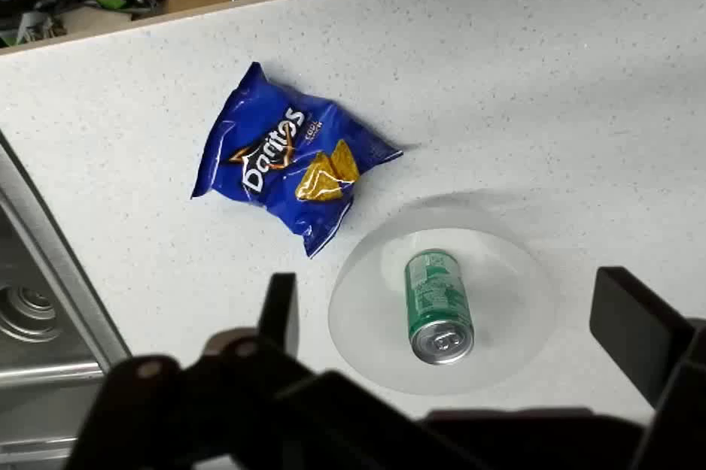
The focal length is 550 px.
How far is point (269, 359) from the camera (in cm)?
10.9
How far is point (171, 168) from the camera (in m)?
0.511
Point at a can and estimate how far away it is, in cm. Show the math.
Position in the image: (439, 292)
Edge pixels: (436, 249), (442, 364)
Apparent size = √((442 - 436)² + (364 - 249)²) = 115 px
True size ≈ 11.2 cm
Distance = focal length · true size / apparent size = 550 · 11.2 / 115 = 53.6 cm
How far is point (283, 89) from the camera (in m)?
0.446
